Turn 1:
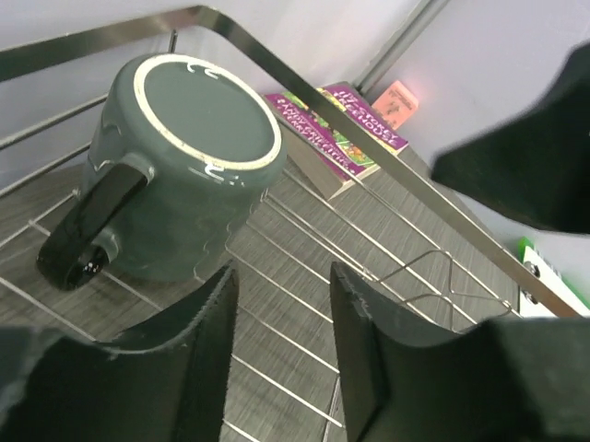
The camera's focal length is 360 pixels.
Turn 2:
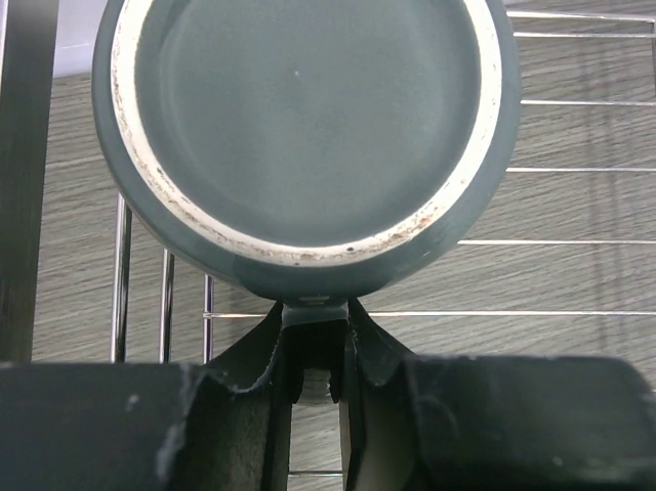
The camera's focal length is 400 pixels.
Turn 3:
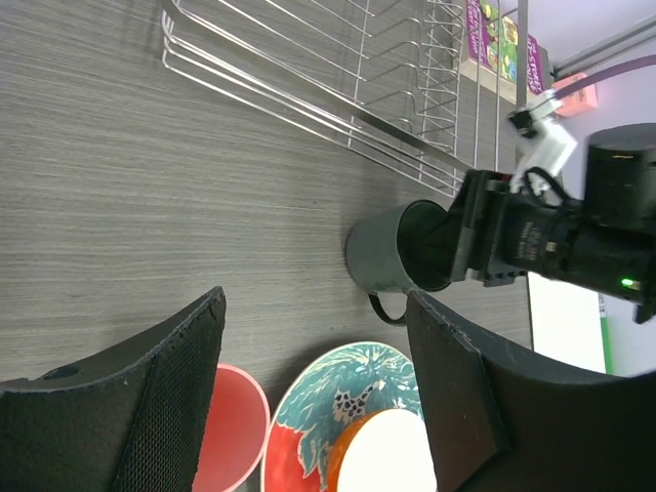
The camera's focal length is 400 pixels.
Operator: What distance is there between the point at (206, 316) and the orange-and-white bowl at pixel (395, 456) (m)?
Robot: ~0.302 metres
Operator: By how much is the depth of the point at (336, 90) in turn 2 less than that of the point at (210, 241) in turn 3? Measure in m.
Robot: 0.268 metres
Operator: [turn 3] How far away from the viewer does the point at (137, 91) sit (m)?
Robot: ~0.338 metres
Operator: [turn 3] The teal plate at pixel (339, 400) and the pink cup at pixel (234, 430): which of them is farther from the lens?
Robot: the teal plate
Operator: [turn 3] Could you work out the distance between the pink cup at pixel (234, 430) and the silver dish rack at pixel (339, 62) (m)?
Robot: ~0.403 metres
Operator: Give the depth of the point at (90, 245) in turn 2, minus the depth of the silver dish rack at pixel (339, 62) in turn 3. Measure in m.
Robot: -0.290 metres
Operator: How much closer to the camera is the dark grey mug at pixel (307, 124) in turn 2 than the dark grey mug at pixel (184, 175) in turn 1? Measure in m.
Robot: 0.049 metres
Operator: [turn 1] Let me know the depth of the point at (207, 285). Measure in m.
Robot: ~0.113 metres
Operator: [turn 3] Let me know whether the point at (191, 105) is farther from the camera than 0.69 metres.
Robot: no
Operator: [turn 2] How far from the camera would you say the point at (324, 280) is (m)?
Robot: ~0.086 metres
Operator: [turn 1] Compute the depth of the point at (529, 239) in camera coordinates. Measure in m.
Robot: ~0.661 metres
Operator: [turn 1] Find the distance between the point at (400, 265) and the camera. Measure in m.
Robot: ~0.385 metres
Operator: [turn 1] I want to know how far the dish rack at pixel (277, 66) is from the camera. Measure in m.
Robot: ~0.235 metres
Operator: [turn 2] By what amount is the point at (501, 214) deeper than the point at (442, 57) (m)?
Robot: ~0.101 metres
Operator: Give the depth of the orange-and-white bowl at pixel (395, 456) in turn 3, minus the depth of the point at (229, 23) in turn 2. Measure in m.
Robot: 0.268 metres
